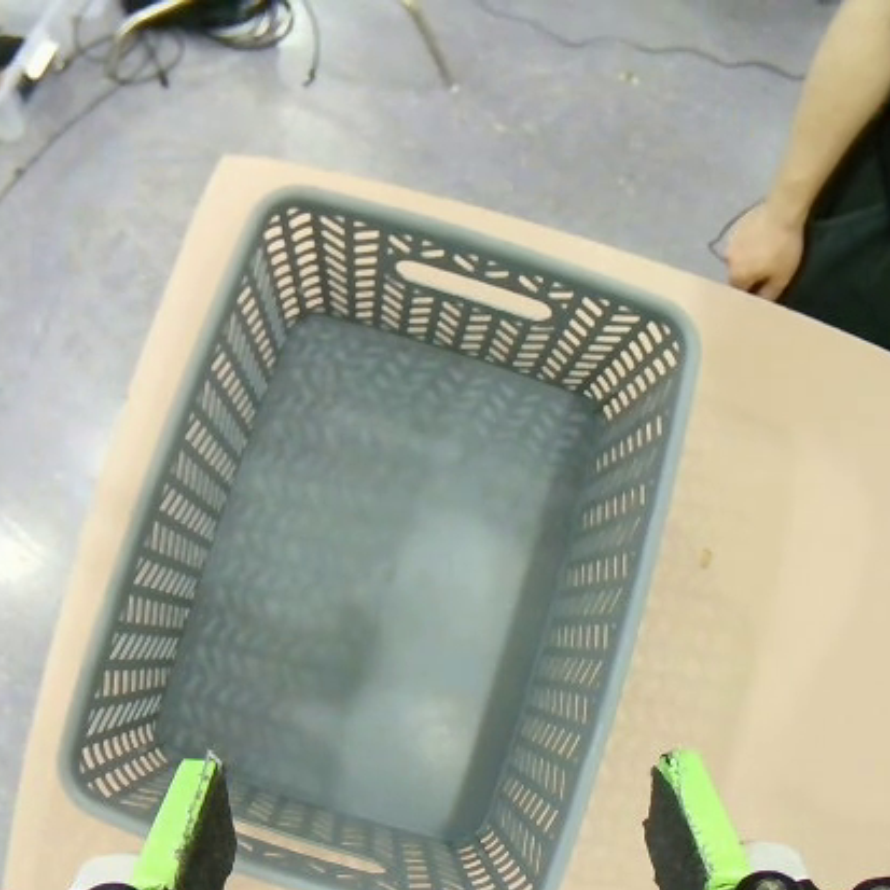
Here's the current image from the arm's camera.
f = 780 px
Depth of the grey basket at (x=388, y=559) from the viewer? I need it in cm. about 45.2 cm
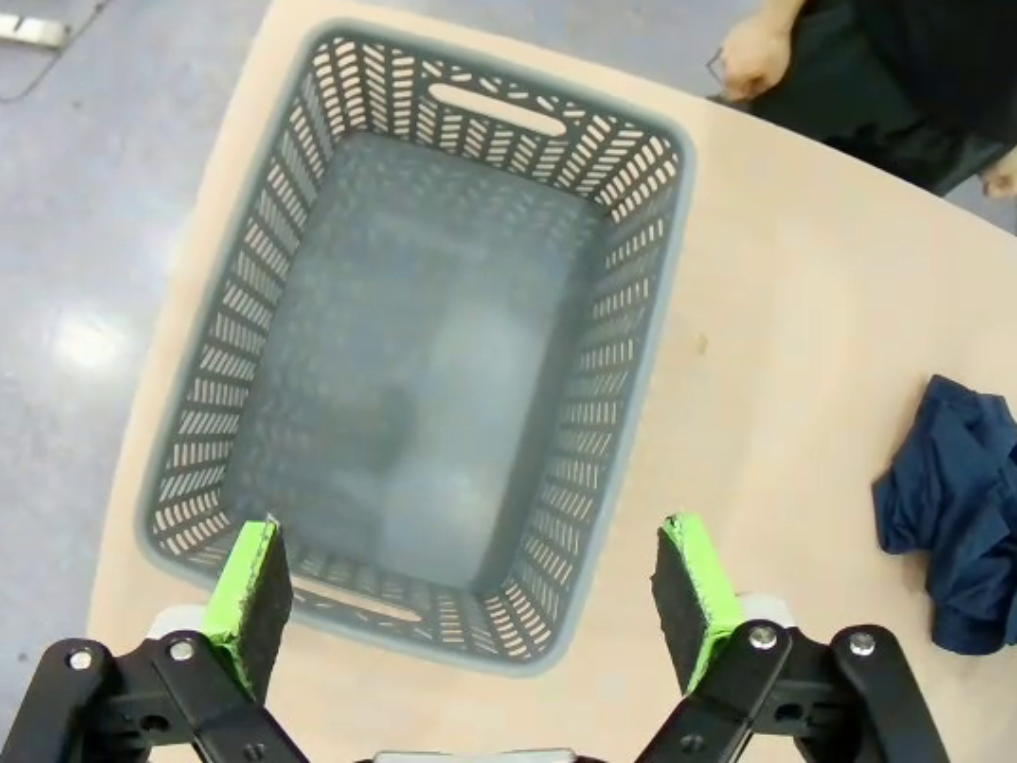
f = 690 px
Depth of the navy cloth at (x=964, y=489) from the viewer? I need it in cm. about 39.2 cm
